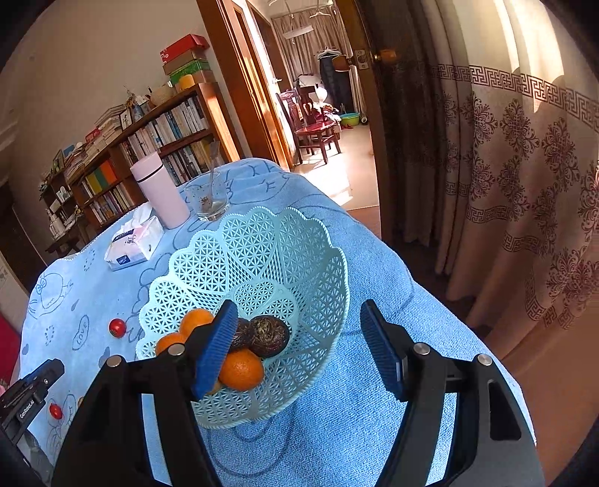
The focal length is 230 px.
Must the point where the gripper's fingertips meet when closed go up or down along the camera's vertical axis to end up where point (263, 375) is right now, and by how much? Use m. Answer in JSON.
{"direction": "down", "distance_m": 0.065}

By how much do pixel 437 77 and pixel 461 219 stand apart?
0.524 meters

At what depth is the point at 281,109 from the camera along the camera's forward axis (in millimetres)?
2351

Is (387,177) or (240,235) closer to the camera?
(240,235)

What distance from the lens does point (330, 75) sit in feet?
11.411

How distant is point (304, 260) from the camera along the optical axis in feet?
0.731

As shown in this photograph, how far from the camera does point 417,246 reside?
1.067 metres

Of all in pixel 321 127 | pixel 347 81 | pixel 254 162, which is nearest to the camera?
pixel 254 162

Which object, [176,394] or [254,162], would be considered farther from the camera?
[254,162]

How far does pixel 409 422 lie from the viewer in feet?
0.140

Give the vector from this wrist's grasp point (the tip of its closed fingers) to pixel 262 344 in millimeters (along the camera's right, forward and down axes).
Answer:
(-29, 45, 44)

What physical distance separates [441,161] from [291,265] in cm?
85.2

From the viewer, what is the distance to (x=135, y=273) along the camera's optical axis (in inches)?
13.46

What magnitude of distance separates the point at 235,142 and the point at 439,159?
108.8 centimetres

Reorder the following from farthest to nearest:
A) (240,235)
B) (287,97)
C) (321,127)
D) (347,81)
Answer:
(347,81) → (321,127) → (287,97) → (240,235)

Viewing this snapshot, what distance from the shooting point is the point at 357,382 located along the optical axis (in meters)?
0.143

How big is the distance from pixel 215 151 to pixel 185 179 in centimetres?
107.9

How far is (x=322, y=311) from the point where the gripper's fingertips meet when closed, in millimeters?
60

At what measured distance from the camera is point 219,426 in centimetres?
10.4

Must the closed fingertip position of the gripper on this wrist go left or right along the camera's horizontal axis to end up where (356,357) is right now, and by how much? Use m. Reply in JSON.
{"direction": "right", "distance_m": 0.044}

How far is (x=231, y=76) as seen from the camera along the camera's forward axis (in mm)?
1021

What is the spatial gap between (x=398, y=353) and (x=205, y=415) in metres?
0.140

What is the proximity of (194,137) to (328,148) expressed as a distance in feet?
6.868

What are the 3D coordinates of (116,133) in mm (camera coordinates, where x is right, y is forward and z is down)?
(-1153, 1003, -715)

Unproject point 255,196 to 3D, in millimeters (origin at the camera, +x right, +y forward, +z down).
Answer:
(-77, 414, -90)

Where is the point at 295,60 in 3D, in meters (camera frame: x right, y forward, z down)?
(-0.018, 3.689, -3.890)

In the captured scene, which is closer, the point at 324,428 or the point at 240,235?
the point at 324,428
